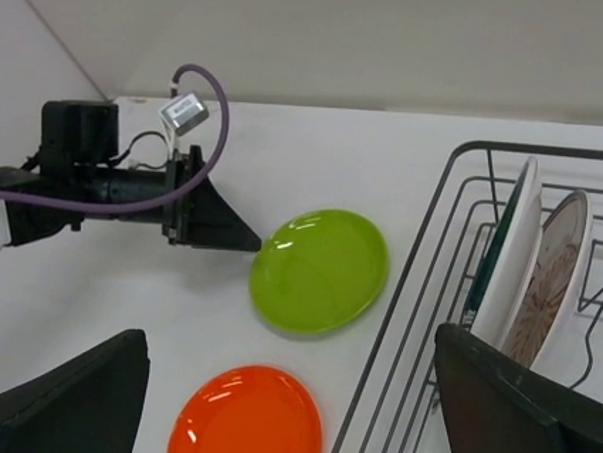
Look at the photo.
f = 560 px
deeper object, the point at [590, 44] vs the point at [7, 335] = the point at [7, 335]
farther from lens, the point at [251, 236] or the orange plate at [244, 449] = the point at [251, 236]
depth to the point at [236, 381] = 536 millimetres
